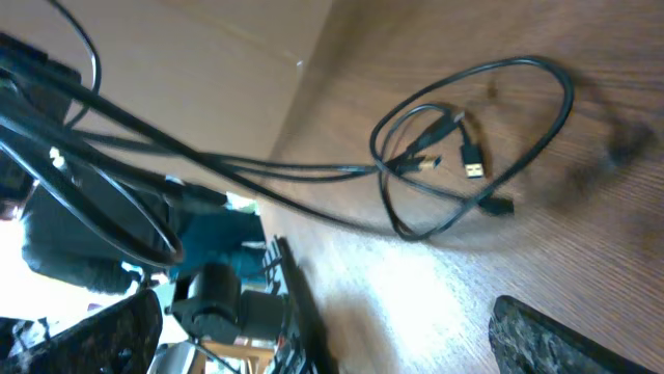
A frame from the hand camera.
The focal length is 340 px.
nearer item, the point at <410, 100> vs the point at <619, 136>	point at <619, 136>
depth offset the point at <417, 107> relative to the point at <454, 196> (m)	0.083
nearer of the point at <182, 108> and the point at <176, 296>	point at <176, 296>
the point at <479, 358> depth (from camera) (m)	0.228
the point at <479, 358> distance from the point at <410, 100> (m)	0.280
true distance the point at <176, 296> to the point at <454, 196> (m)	0.338
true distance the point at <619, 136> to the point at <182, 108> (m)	0.847
